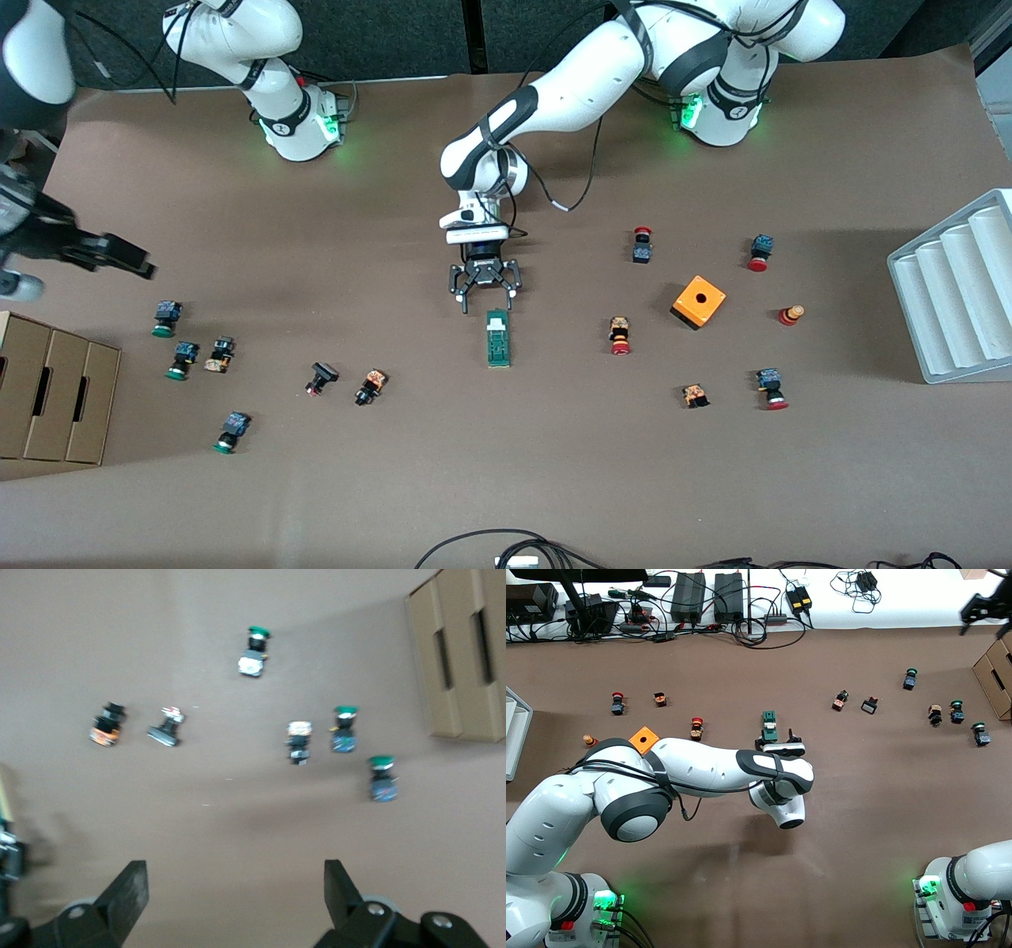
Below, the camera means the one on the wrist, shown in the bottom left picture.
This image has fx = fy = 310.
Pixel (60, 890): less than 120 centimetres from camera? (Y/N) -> Y
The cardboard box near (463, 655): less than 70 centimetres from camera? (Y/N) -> Y
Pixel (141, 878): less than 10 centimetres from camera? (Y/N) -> N
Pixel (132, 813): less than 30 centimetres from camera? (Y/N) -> N
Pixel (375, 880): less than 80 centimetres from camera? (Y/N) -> Y
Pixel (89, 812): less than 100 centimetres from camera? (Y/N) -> Y
